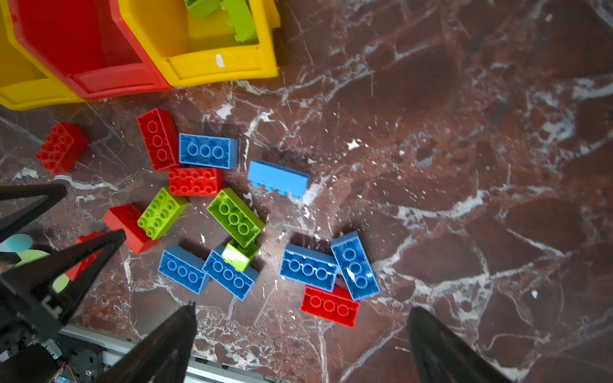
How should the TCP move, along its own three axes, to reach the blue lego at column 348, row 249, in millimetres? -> right 57 millimetres, then down 70 millimetres, then forward 123 millimetres
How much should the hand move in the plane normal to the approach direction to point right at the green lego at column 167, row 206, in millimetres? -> left 162 millimetres, then down 49 millimetres
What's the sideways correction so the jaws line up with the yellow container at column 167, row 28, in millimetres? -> left 129 millimetres
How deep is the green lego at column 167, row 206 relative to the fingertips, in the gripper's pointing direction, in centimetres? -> 17.6 centimetres
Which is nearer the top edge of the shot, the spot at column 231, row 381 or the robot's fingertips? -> the robot's fingertips
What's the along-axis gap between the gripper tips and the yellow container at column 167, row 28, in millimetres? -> 205 millimetres
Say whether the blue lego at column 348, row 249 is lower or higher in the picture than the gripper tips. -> higher
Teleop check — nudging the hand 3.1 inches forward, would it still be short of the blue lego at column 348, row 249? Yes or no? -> yes
